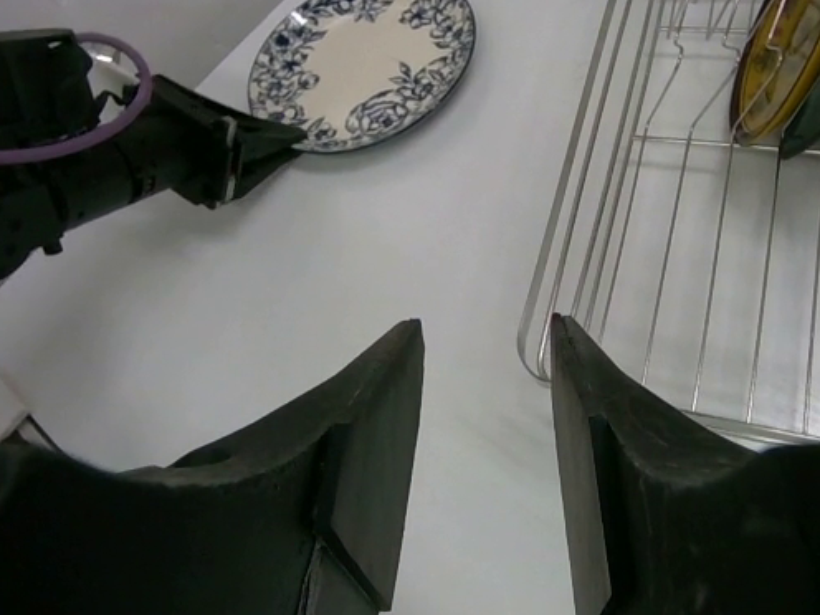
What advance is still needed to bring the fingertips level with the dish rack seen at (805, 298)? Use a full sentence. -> The forward offset of the dish rack from the gripper's fingertips along the gripper's axis is 15.5 cm.
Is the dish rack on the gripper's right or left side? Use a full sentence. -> The lateral correction needed for the dish rack is to the right.
